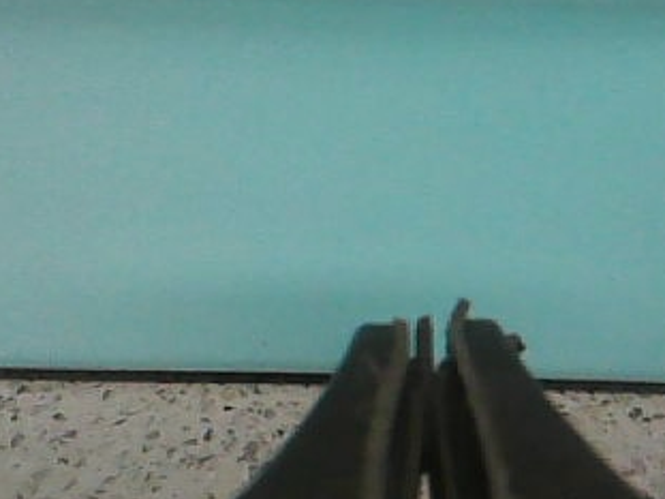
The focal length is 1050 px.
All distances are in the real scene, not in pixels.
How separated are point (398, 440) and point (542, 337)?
0.383 feet

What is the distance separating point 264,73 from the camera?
0.583ft

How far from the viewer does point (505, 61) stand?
174 millimetres

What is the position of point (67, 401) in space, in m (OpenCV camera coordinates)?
(-0.053, 0.030, 0.220)

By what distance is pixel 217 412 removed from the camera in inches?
8.56

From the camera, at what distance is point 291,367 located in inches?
8.65

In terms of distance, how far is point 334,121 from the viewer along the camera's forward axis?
0.183m

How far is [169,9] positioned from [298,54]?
0.072 feet

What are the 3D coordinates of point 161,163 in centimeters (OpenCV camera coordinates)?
(-3.0, -1.5, 19.0)

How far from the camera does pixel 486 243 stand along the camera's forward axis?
19.7 cm

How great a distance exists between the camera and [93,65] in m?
0.179

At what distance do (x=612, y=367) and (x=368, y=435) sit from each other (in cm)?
13.4

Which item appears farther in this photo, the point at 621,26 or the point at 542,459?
the point at 621,26

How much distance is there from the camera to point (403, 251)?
19.9cm

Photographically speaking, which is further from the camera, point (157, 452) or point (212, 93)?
point (157, 452)

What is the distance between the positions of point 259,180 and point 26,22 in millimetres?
47

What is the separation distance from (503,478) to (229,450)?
129 mm

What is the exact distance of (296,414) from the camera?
217 mm

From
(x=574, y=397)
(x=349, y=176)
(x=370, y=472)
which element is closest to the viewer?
(x=370, y=472)

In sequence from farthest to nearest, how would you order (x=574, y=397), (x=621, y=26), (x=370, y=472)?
(x=574, y=397) > (x=621, y=26) > (x=370, y=472)

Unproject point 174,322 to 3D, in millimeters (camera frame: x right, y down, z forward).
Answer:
(-31, 14, 213)
